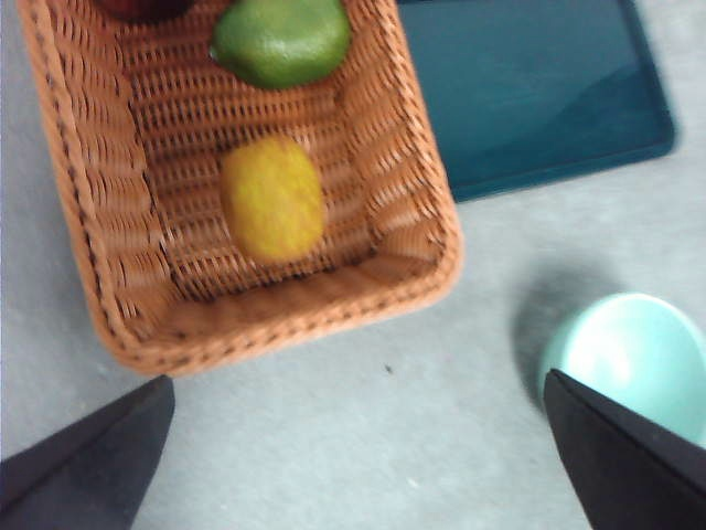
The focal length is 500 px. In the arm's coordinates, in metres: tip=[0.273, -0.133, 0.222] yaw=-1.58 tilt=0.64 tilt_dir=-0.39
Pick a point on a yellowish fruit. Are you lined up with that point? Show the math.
Yellowish fruit: pixel (273, 199)
Spot straight below the gripper: (277, 385)
Offset right in the picture: about -0.013 m
Offset up in the picture: about 0.097 m
Picture right, in the arm's axes = (cos(yaw), sin(yaw)) = (cos(-1.58), sin(-1.58)) = (-0.009, -1.000)
Picture up, in the arm's axes = (-sin(yaw), cos(yaw)) = (1.000, -0.009)
Move = offset right * picture right + offset up * picture up = -0.013 * (-0.009, -1.000) + 0.097 * (1.000, -0.009) = (0.097, 0.012) m
Target = tip + move = (0.273, -0.133) + (0.097, 0.012) = (0.370, -0.121) m
Length of the move = sqrt(0.097^2 + 0.012^2) = 0.098 m
Lined up (within 0.02 m)? 0.098 >= 0.02, so no
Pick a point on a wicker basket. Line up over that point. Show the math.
Wicker basket: pixel (413, 209)
Spot straight below the gripper: (277, 385)
Offset right in the picture: about 0.070 m
Offset up in the picture: about 0.102 m
Picture right, in the arm's axes = (cos(yaw), sin(yaw)) = (cos(-1.58), sin(-1.58)) = (-0.009, -1.000)
Picture up, in the arm's axes = (-sin(yaw), cos(yaw)) = (1.000, -0.009)
Move = offset right * picture right + offset up * picture up = 0.070 * (-0.009, -1.000) + 0.102 * (1.000, -0.009) = (0.101, -0.071) m
Target = tip + move = (0.273, -0.133) + (0.101, -0.071) = (0.374, -0.204) m
Length of the move = sqrt(0.101^2 + (-0.071)^2) = 0.123 m
Lined up to begin with (within 0.02 m)? 0.123 >= 0.02, so no
